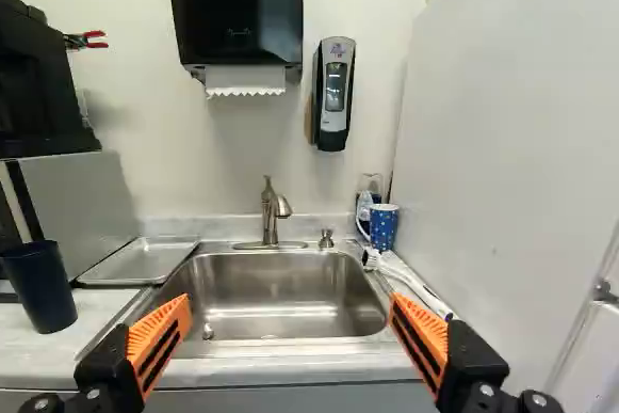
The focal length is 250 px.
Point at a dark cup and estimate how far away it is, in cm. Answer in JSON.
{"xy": [33, 265], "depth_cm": 44.4}
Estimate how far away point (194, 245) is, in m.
0.869
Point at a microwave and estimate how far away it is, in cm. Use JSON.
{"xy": [70, 200], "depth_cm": 61.7}
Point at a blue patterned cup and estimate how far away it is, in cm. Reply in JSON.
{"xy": [383, 213], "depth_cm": 77.9}
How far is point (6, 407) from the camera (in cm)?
43.5
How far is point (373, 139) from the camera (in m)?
0.860
